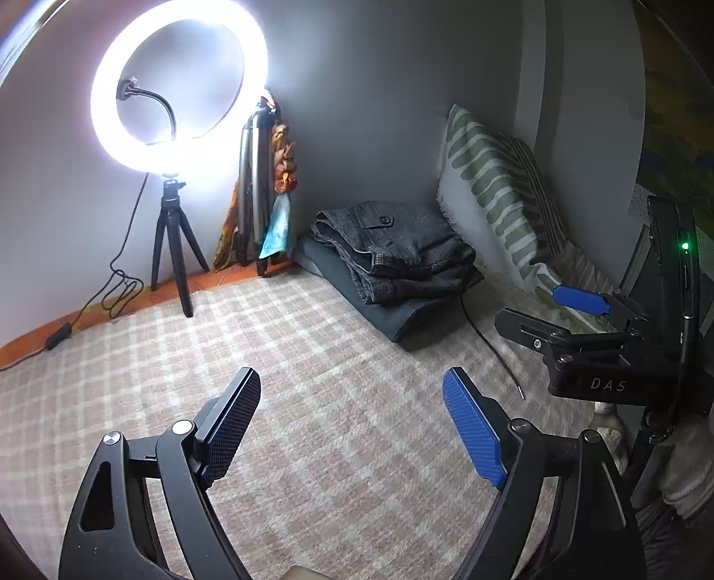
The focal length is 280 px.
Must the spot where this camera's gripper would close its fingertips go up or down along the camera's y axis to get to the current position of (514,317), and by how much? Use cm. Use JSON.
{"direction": "up", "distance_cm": 2.2}

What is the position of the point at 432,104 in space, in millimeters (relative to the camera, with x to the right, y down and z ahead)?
(222, -534, 600)

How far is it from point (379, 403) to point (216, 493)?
0.194 m

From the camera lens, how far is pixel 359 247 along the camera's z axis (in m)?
0.404

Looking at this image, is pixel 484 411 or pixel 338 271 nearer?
pixel 484 411

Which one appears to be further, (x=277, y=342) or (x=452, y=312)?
(x=452, y=312)

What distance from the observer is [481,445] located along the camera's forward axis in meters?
0.071

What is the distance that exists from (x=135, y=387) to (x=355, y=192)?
1.889ft

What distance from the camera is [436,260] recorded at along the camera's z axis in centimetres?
40.1

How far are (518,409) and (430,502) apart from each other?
0.175m

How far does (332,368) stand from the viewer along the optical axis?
31.7 centimetres

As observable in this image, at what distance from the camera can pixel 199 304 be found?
0.382 metres

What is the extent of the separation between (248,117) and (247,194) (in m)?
0.138

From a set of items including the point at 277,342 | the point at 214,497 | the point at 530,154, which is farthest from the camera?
the point at 530,154

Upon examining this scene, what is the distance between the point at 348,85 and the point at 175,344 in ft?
1.870

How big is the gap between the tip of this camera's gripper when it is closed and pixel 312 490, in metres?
0.152

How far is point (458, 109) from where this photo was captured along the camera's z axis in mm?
615

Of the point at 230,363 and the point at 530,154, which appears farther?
the point at 530,154

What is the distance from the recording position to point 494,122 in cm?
81.5

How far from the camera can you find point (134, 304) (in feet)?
1.167

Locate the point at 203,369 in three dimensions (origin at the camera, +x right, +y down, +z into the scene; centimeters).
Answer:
(-17.7, 8.6, 28.1)

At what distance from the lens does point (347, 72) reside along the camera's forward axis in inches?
16.79

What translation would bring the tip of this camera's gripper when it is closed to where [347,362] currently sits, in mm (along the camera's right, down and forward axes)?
(-6, 46, 200)

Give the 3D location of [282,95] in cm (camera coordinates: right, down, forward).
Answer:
(-12.7, -36.2, 38.4)

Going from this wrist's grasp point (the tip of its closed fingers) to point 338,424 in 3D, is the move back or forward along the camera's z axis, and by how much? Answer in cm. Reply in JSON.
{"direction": "forward", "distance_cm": 12.4}

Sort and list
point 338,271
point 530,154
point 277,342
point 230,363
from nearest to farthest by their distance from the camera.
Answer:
point 230,363, point 277,342, point 338,271, point 530,154

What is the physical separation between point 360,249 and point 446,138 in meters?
0.564
